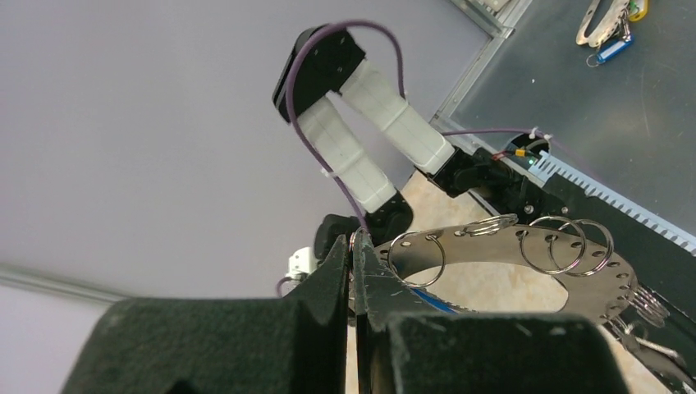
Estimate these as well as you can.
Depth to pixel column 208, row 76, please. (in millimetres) 704 millimetres
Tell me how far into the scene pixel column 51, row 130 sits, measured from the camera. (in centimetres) 68.7 centimetres
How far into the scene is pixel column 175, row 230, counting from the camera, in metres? 0.852 metres
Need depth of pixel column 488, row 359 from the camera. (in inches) 1.3 inches
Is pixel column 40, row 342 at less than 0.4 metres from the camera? nope
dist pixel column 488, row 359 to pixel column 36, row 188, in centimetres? 97.7 centimetres
